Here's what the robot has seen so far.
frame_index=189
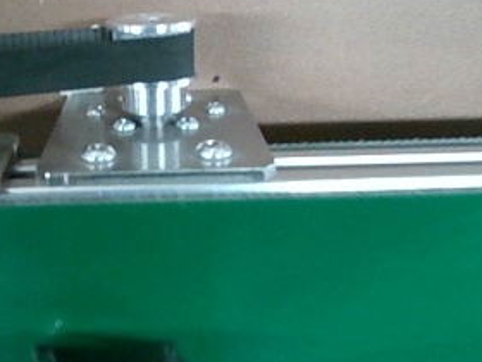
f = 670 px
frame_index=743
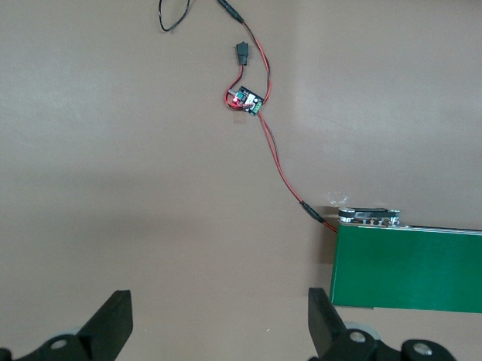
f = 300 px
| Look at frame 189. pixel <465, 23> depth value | 0.203m |
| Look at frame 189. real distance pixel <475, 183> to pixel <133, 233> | 0.070m |
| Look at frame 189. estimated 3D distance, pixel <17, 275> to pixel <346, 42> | 0.116m |
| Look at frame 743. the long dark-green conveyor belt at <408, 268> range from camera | 0.532m |
